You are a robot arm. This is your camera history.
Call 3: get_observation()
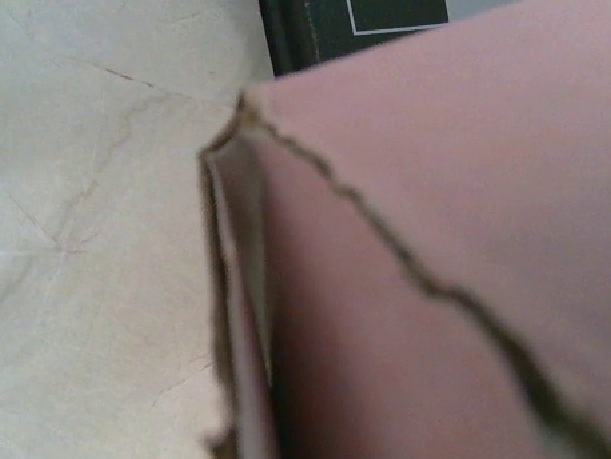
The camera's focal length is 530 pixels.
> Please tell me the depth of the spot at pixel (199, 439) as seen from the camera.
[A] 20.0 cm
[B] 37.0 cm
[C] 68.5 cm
A
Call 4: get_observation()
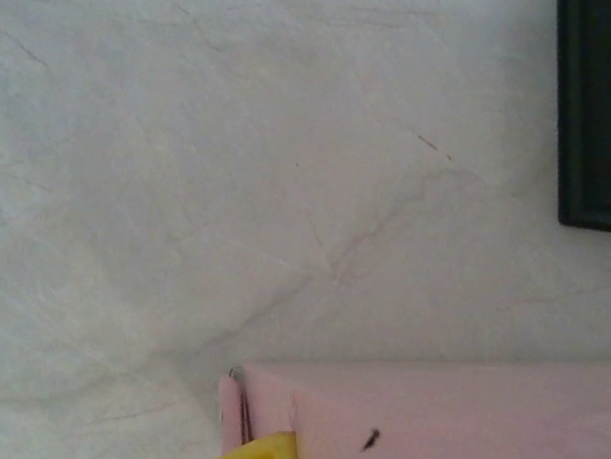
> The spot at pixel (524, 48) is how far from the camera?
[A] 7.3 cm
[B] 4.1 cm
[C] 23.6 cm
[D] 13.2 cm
C
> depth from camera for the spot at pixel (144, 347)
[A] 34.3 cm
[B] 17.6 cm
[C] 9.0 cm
B
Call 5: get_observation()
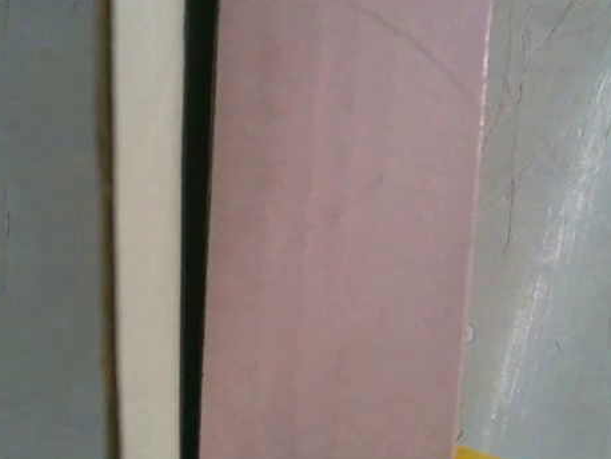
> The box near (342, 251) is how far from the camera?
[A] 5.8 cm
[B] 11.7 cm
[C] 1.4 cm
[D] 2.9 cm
A
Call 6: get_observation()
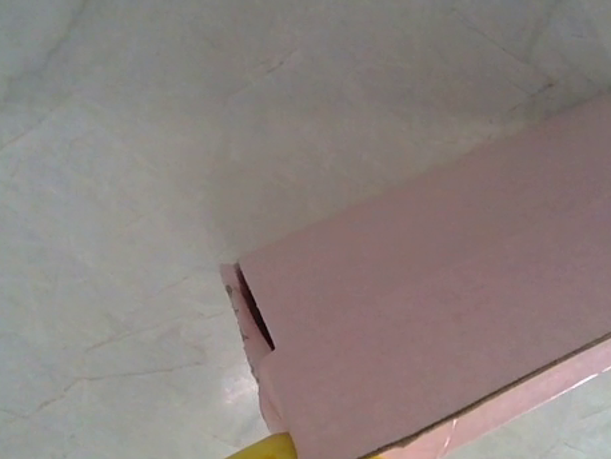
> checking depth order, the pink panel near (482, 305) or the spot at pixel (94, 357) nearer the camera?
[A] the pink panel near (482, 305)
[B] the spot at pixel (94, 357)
A
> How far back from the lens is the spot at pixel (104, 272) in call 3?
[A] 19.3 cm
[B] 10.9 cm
A
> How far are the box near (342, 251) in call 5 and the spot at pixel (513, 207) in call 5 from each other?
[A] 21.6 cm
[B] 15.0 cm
B
